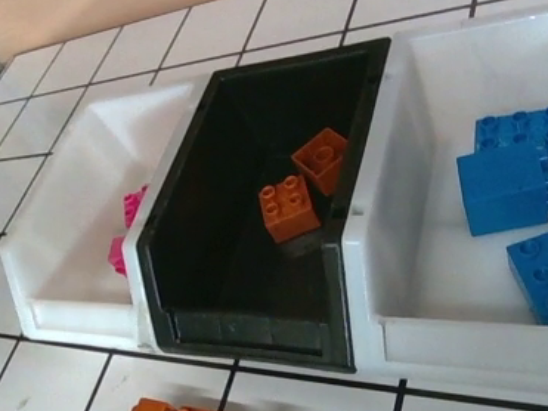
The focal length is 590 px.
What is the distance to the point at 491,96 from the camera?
1.125 ft

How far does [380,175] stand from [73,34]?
0.590 m

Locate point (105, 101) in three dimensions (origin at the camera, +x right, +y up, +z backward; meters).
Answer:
(-0.126, 0.077, -0.438)

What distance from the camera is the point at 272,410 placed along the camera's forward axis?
1.019 ft

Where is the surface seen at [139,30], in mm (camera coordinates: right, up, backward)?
(-153, 196, -673)

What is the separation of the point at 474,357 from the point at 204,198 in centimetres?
18.6

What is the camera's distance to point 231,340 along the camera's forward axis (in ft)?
1.013

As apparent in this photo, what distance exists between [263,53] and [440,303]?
0.306 metres

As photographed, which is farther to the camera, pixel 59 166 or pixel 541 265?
pixel 59 166

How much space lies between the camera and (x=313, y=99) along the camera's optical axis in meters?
0.379

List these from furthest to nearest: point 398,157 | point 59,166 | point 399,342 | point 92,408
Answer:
1. point 59,166
2. point 92,408
3. point 398,157
4. point 399,342

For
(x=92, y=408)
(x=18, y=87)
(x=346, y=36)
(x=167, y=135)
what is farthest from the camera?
(x=18, y=87)

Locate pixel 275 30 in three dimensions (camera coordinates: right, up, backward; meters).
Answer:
(0.000, 0.157, -0.549)

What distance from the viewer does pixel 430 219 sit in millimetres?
344

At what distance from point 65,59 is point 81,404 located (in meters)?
0.482

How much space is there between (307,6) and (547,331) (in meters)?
0.397

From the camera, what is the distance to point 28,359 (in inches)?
16.30

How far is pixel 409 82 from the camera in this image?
0.328 m

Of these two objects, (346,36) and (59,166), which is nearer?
(59,166)

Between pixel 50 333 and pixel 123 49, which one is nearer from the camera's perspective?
pixel 50 333

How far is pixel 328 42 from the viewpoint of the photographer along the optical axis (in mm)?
503

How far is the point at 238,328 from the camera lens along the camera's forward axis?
0.999 feet

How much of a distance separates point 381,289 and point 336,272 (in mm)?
25
